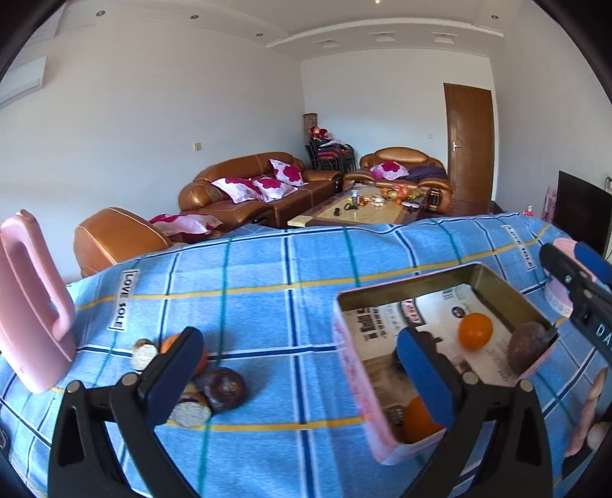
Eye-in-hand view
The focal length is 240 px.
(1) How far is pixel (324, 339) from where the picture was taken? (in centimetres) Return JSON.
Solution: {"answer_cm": 22}
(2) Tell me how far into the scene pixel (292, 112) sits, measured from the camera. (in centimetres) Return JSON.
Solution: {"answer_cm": 349}
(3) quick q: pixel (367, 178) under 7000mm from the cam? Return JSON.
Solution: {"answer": true}
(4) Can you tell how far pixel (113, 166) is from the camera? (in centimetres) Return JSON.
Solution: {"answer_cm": 147}
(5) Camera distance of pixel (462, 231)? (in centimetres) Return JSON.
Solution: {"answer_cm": 29}
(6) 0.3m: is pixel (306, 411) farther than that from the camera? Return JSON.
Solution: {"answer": false}
